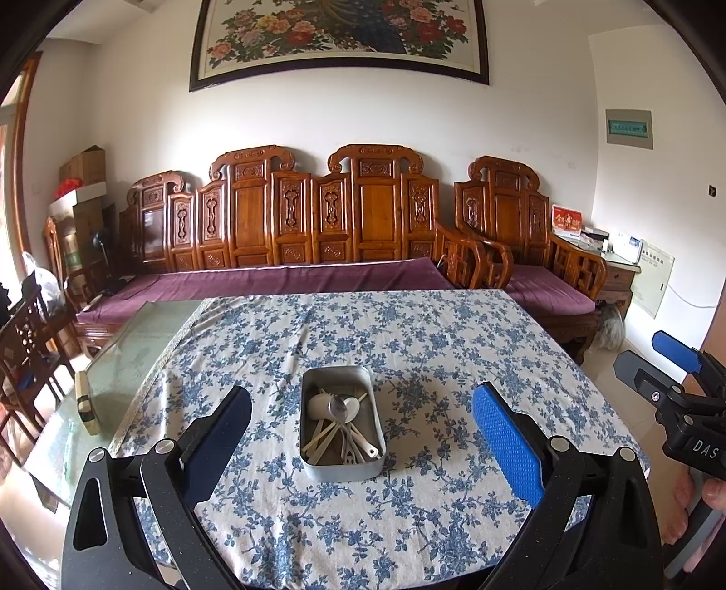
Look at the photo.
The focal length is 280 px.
Q: So which is further, the spot at column 503, row 503 or the spot at column 328, row 317?
A: the spot at column 328, row 317
Q: What's the distance to the spot at column 379, row 405 from the camera position?
A: 49.5 cm
Q: Distance of the spot at column 567, row 159 from camera < 70 cm? Return a boolean.
A: false
Q: What is the true 3D distance from the spot at column 549, row 384 to the spot at column 328, row 317?
A: 59.6 cm
